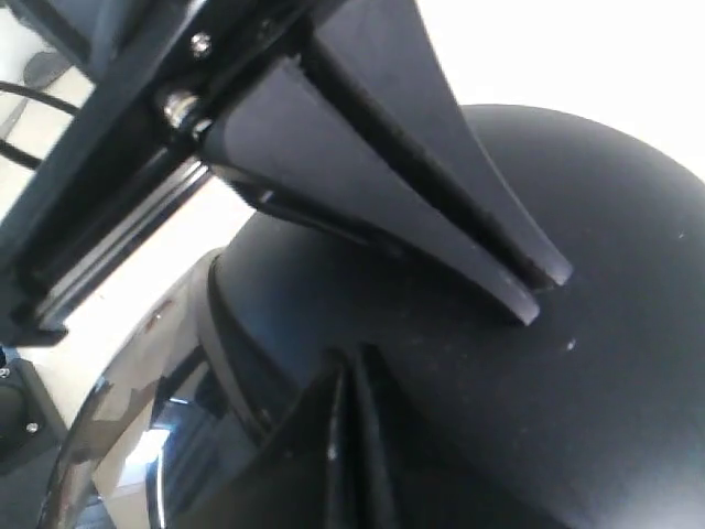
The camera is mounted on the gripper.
[INFO] closer to camera (the surface at (x=627, y=165) vs the surface at (x=452, y=357)): The surface at (x=452, y=357)
[INFO] camera-to-surface at (x=196, y=226) distance: 25 inches
[INFO] the surface at (x=64, y=46) vs the surface at (x=585, y=243) nearer camera: The surface at (x=64, y=46)
